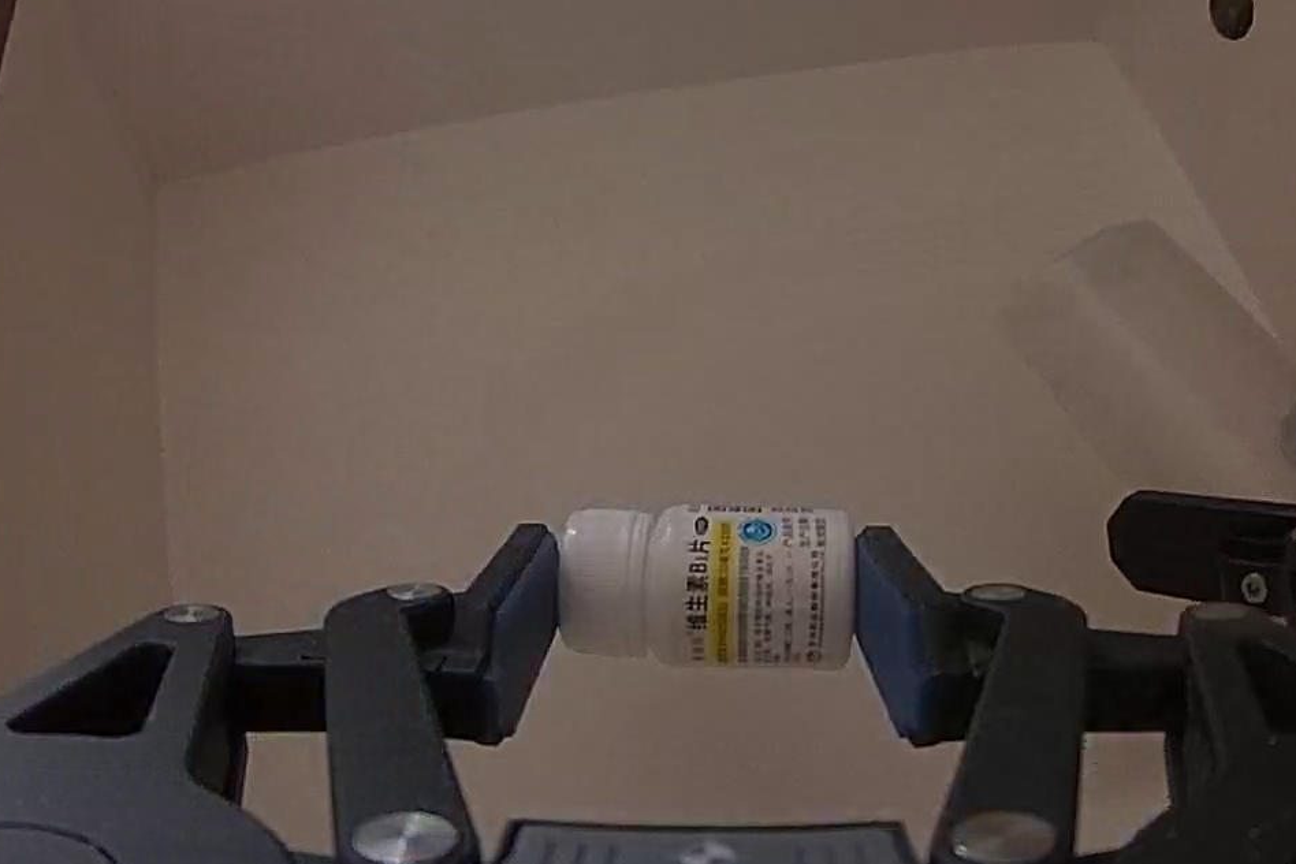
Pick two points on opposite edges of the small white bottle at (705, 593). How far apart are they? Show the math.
Physical size ≈ 2.4 cm
Opposite edges: (705, 666), (707, 505)
Size in pixels = √((707 - 705)² + (666 - 505)²) = 161 px
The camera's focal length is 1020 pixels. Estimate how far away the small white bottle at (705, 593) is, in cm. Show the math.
Depth = focal length × physical size / size in pixels = 1020 × 2.4 / 161 = 15.2 cm
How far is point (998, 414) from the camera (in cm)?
27.3
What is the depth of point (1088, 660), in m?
0.090
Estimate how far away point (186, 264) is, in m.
0.266
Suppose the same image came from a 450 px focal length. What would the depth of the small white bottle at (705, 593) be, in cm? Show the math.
Depth = focal length × physical size / size in pixels = 450 × 2.4 / 161 = 6.7 cm
